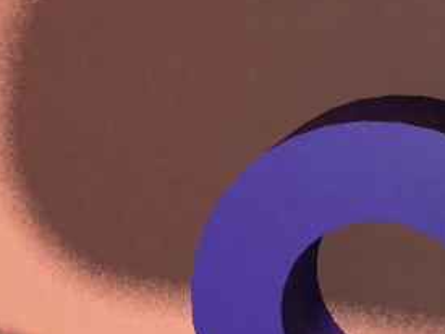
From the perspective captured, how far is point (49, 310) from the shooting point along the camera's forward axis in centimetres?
19.2

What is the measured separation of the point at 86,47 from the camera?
175 mm

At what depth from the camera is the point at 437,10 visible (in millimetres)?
150

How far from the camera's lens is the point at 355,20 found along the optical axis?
155 mm

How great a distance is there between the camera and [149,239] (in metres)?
0.18

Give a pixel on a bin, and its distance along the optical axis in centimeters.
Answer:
(122,49), 17.2 centimeters

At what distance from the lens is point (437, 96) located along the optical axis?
154 millimetres

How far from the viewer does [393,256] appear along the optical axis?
0.16 metres
